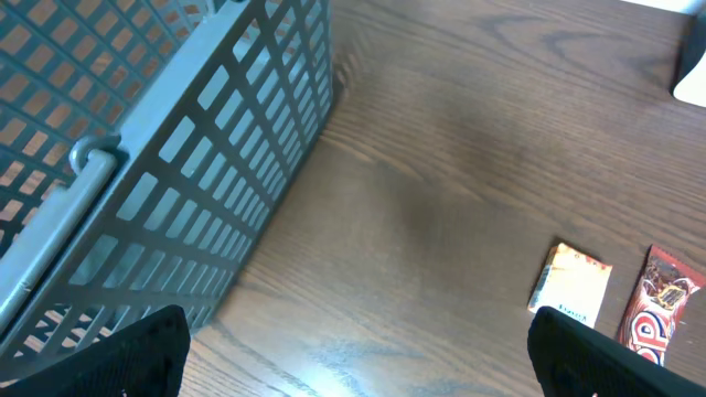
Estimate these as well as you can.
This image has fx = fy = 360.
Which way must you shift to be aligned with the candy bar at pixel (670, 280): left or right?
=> Right.
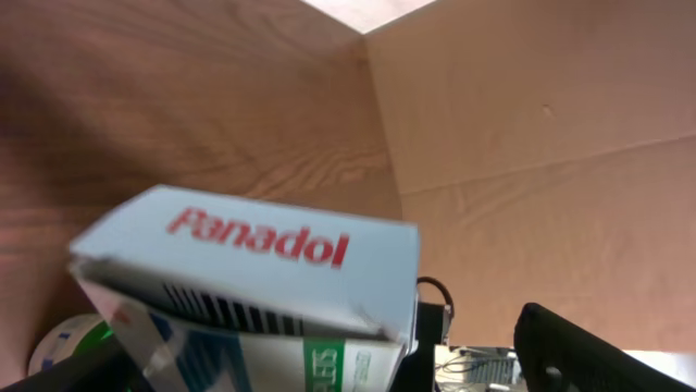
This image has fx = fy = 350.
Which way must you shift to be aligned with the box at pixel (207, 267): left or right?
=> Left.
